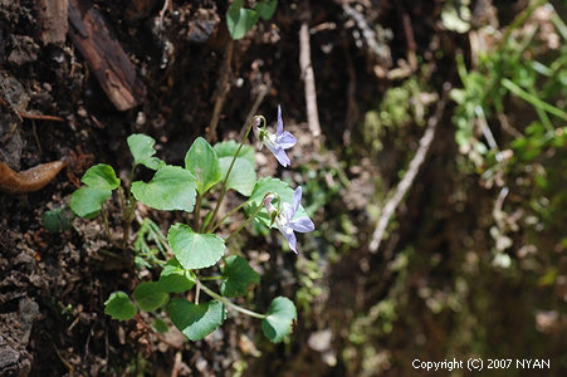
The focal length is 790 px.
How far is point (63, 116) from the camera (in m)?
0.290
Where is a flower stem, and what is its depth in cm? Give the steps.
Location: (228, 176)
Edge pixels: (208, 231), (255, 117)
Apparent span = √((255 − 208)² + (231 − 117)²) = 123 px
Physical span ≈ 4.3 cm
Distance = focal length × physical span ÷ apparent span = 790 × 4.3 ÷ 123 = 27.6 cm
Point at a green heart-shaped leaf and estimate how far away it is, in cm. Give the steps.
Location: (167, 190)
Edge pixels: (132, 192), (195, 187)
Apparent span = √((195 − 132)² + (192 − 187)²) = 63 px
Physical span ≈ 2.0 cm
Distance = focal length × physical span ÷ apparent span = 790 × 2.0 ÷ 63 = 25.1 cm
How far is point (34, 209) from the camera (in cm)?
28.3
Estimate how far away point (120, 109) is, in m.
0.301
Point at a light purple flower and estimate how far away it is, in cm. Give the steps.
Location: (288, 218)
Edge pixels: (272, 195), (296, 253)
Apparent span = √((296 − 272)² + (253 − 195)²) = 63 px
Physical span ≈ 2.0 cm
Distance = focal length × physical span ÷ apparent span = 790 × 2.0 ÷ 63 = 25.1 cm
